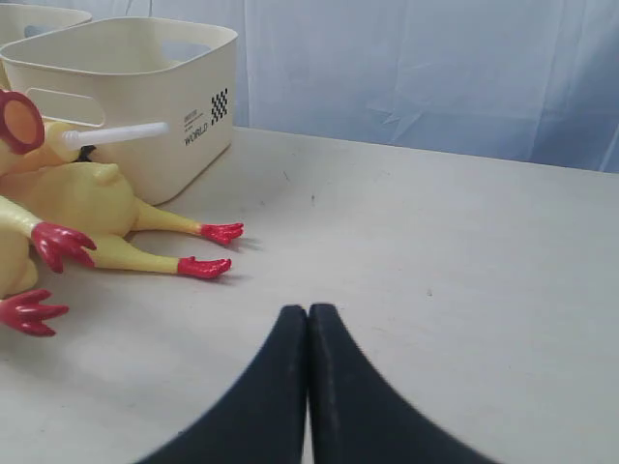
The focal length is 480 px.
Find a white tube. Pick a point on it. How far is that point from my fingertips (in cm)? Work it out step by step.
Where the fingertips would meet: at (305, 338), depth ≈ 12.0 cm
White tube: at (75, 139), depth ≈ 42.3 cm
Forward = object depth − fingertip depth = 42.3 − 12.0 = 30.3 cm
Right of the fingertips ≈ -20.4 cm
Down from the fingertips ≈ -9.5 cm
Distance = √(forward² + right² + down²) = √(30.3² + (-20.4)² + (-9.5)²) = 37.7 cm
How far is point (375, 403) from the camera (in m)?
0.07
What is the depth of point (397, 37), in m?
0.71
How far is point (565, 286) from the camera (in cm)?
42.5
